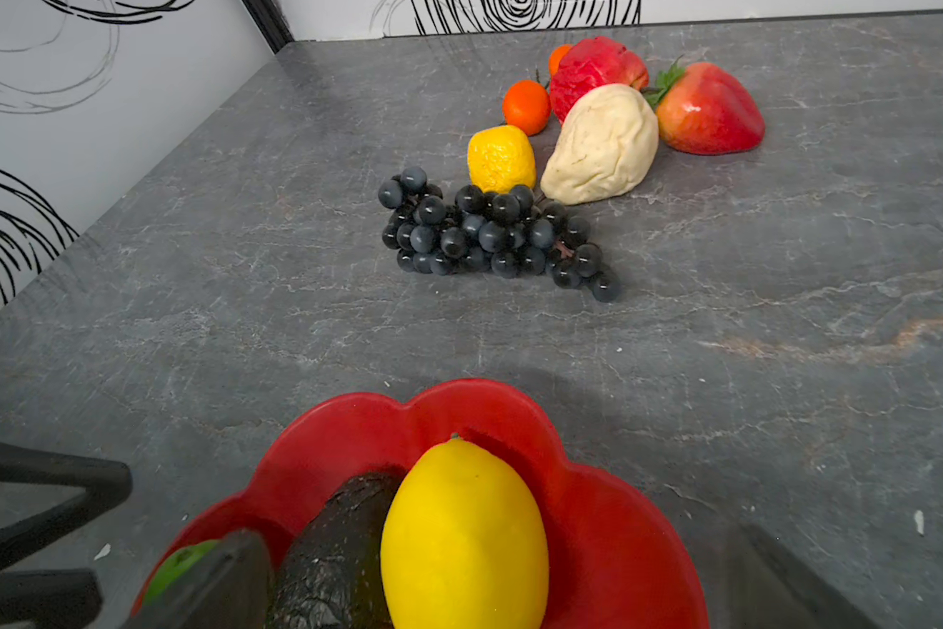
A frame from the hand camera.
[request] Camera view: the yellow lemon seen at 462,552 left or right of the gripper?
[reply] Left, judging by the image.
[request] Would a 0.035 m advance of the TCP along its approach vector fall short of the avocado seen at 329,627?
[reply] Yes.
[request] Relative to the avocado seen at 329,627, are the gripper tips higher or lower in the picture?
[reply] The gripper tips are higher in the picture.
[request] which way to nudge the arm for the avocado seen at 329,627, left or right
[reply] left
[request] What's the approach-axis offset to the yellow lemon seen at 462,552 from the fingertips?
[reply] Still 55 mm.
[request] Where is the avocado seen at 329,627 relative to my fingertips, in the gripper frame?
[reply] The hand-frame displacement from the fingertips to the avocado seen at 329,627 is 66 mm to the left, 111 mm down and 49 mm forward.
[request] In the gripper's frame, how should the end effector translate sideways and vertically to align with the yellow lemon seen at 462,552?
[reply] Shift 13 mm to the left and 78 mm down.
